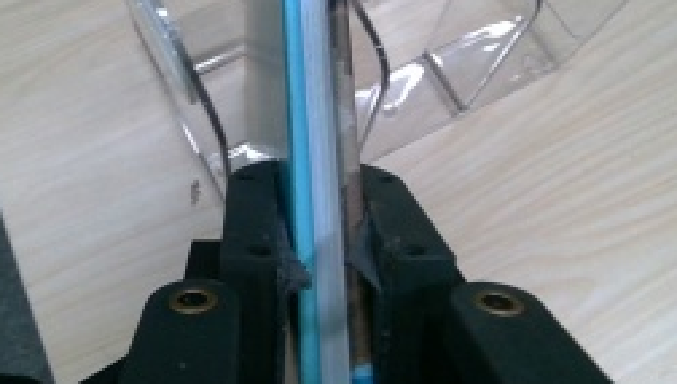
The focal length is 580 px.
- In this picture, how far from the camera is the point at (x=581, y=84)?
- Around 393 millimetres.
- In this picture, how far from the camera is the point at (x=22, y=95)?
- Around 343 millimetres.
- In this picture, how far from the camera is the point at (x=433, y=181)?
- Around 360 millimetres.
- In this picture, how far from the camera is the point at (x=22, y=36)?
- Around 355 millimetres.
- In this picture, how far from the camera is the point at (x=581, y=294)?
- Around 353 millimetres.
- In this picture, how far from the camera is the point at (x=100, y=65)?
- Around 356 millimetres.
